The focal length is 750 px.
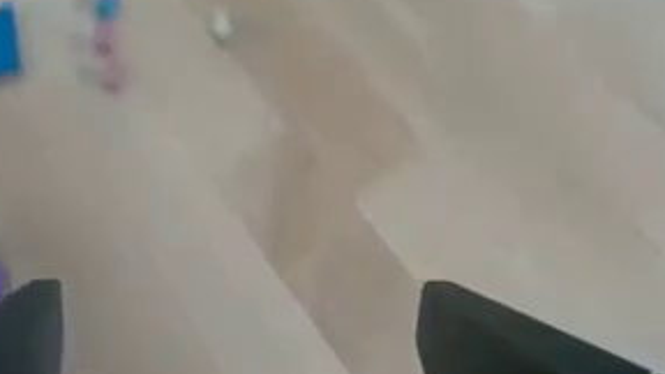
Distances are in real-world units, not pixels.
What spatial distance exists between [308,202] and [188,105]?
8.0 centimetres

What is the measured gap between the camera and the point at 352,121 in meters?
0.37

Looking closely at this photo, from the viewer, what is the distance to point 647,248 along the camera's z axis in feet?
1.13

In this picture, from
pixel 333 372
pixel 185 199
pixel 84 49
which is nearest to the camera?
pixel 333 372

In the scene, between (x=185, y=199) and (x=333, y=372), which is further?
(x=185, y=199)

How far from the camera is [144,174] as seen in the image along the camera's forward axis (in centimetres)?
35.4

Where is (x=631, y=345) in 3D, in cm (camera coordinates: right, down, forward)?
(11.6, 6.3, 32.5)

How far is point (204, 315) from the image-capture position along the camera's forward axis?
1.059ft

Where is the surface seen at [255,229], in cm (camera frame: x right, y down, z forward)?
(-3.6, 1.9, 34.3)

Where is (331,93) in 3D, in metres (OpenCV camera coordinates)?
(-0.002, -0.046, 0.379)

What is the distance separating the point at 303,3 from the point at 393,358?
0.631 ft

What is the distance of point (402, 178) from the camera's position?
0.36 m

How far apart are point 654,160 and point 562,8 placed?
9.2 centimetres

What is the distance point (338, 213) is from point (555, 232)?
0.09m

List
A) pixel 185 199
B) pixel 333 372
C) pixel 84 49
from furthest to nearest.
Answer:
pixel 84 49
pixel 185 199
pixel 333 372

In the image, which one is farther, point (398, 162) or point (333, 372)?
point (398, 162)

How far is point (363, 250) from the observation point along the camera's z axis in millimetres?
340

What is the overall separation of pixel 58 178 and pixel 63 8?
0.11m

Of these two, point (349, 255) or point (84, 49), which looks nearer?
point (349, 255)

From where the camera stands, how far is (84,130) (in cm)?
36.5

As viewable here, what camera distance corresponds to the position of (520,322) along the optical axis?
9.4 centimetres

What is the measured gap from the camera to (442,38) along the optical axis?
0.40m

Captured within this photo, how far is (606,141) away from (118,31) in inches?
9.63
